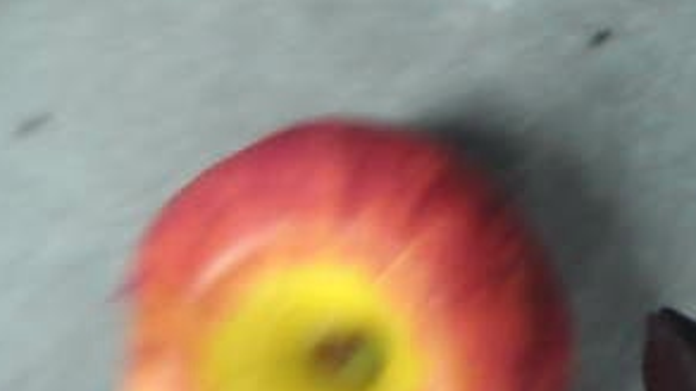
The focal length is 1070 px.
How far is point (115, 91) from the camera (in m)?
0.234
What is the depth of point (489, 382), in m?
0.148
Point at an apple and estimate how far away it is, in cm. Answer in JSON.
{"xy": [346, 373], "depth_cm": 15.4}
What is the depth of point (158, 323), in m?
0.161
